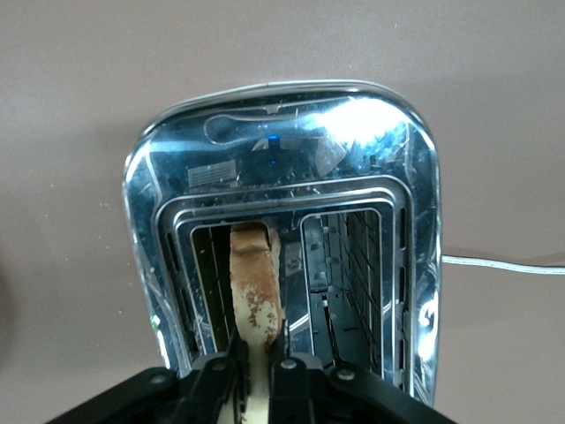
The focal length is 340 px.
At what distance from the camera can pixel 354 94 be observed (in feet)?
0.469

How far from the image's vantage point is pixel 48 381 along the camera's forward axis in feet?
1.371

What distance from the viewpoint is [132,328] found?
393 millimetres

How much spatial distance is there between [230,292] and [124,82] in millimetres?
232

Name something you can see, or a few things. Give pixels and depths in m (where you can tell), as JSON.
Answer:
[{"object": "toast", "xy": [256, 292], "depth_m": 0.135}, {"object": "white cable", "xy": [503, 263]}]

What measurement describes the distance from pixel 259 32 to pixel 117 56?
0.127 m

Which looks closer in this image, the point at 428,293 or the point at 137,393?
the point at 137,393

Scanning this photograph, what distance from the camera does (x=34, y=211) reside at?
13.65 inches

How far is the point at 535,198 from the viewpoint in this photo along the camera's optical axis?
1.128ft

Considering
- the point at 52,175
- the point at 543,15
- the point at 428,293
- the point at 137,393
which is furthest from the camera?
the point at 52,175

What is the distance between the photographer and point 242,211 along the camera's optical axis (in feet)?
0.506

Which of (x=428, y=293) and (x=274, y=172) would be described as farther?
(x=428, y=293)

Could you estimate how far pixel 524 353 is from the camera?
0.408 m

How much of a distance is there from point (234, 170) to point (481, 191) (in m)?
0.292

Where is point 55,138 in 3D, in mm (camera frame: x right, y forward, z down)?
(-219, 323, -72)

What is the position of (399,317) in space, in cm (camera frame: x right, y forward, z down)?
(6.0, 17.8, 5.4)

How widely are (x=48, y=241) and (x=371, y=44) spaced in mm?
375

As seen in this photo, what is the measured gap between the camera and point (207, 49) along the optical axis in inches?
11.76
